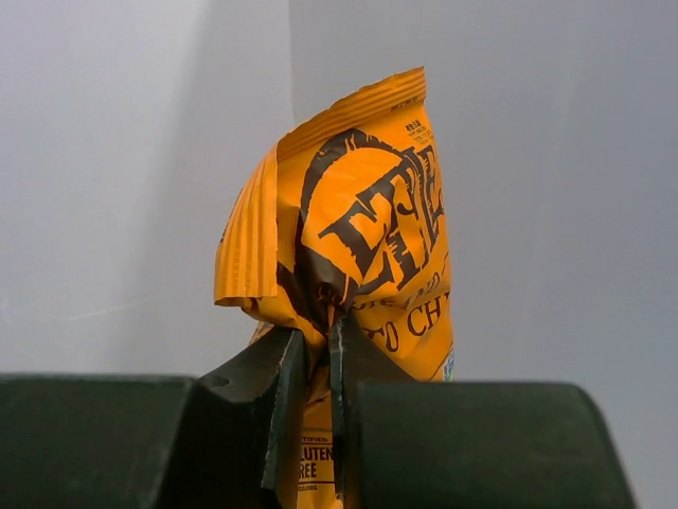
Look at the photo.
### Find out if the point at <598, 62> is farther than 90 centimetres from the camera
No.

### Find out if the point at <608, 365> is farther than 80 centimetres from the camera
No.

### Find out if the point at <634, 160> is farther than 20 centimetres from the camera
Yes.

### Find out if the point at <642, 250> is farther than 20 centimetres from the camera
Yes.

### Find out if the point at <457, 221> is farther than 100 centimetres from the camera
No.

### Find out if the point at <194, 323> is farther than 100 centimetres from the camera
No.

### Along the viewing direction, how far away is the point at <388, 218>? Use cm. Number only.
13.7

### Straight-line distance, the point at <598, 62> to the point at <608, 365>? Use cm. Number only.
30.4

